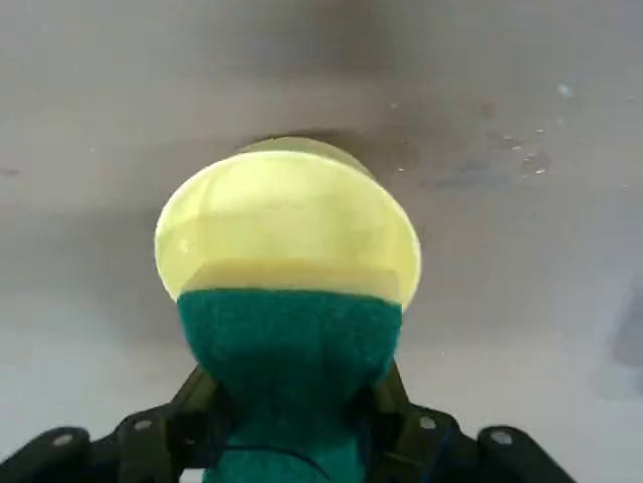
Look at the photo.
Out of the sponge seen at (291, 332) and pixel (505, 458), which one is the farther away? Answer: Farther: the sponge seen at (291, 332)
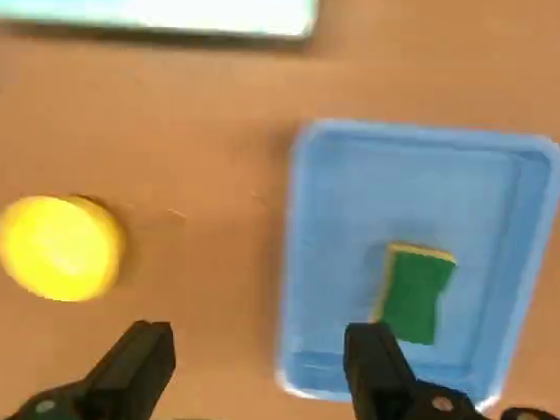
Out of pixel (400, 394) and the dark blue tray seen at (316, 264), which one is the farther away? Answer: Farther: the dark blue tray seen at (316, 264)
